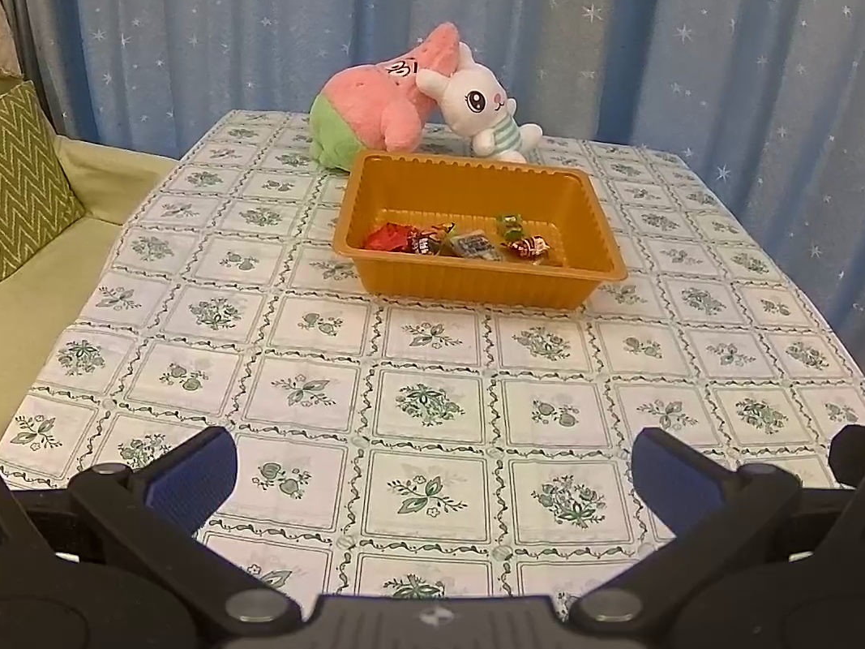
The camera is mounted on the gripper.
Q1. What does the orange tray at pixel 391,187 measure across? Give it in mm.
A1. 275

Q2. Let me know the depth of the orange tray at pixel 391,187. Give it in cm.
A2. 70

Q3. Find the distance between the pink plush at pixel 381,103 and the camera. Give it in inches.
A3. 29

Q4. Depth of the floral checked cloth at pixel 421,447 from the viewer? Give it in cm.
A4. 44

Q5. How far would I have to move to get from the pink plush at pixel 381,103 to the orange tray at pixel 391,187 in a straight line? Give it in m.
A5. 0.12

